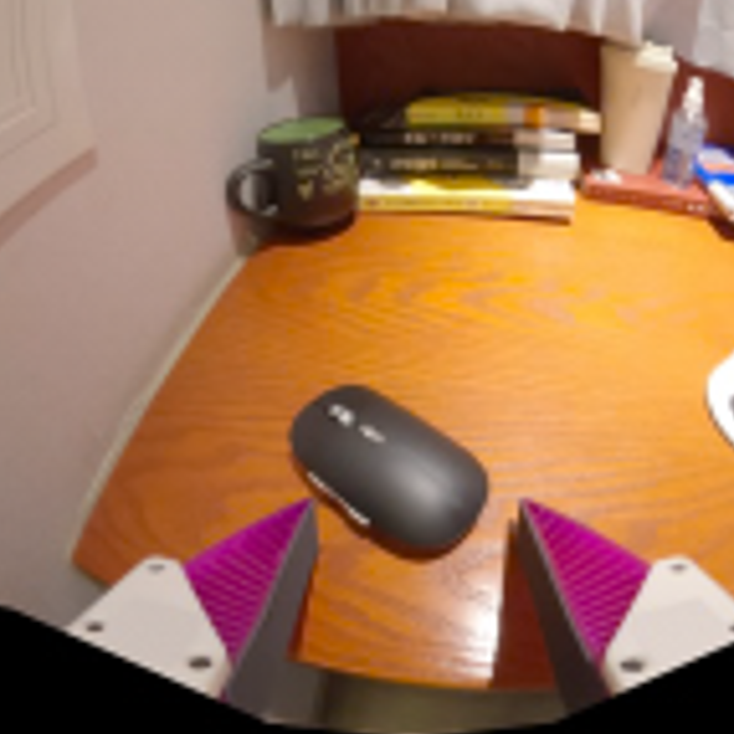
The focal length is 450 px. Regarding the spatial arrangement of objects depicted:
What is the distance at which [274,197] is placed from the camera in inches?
14.42

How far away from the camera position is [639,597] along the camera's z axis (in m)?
0.08

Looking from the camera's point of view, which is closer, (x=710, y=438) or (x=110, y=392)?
(x=710, y=438)

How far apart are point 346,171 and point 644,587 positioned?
14.63 inches

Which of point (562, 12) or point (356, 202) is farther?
point (356, 202)

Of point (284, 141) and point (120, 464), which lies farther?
point (284, 141)

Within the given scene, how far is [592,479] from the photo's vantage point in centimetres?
20.7

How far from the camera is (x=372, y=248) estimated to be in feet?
1.26

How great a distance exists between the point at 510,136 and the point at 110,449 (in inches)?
17.29

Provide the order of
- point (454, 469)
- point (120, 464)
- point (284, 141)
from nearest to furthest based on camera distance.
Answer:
point (454, 469) < point (120, 464) < point (284, 141)

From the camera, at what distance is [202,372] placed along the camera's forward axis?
0.970 ft

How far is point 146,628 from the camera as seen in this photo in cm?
7.6

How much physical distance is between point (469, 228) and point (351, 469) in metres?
0.28

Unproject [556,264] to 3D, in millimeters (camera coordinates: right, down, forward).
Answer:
(157, -84, 343)

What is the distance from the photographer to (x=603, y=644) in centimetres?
7.0

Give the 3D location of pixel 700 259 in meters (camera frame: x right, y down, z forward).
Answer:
(0.316, -0.098, 0.332)

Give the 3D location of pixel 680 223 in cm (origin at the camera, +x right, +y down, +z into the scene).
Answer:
(33.8, -15.2, 38.2)

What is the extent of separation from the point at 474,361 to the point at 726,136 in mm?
573

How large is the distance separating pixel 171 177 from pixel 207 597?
27.7cm

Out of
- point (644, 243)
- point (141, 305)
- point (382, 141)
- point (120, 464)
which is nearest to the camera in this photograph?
point (120, 464)

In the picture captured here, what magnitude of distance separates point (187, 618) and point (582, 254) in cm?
38.3

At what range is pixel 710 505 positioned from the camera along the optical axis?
179 mm

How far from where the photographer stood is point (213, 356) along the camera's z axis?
30.6cm
